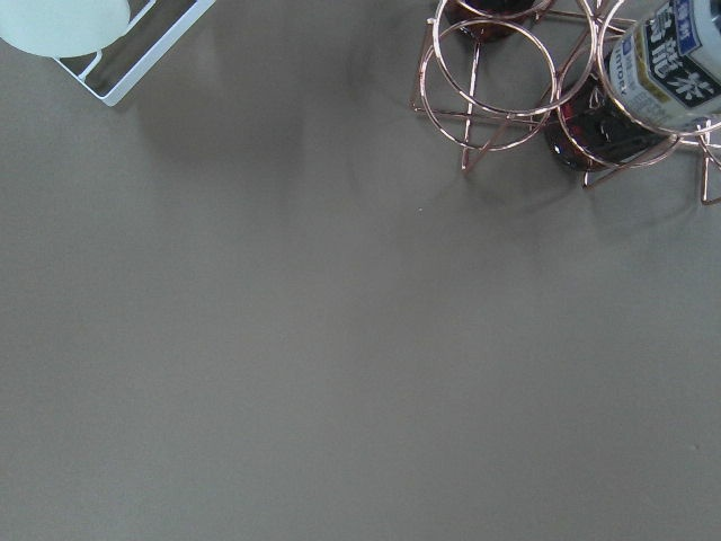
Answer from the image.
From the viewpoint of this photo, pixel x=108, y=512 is 362 millimeters away.
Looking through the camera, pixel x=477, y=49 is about 389 millimeters away.
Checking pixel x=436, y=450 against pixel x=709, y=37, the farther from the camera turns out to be pixel x=436, y=450.
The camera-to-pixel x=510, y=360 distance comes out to 373 millimeters.
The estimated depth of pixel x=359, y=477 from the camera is 366 millimeters.
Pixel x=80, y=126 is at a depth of 383 millimeters.
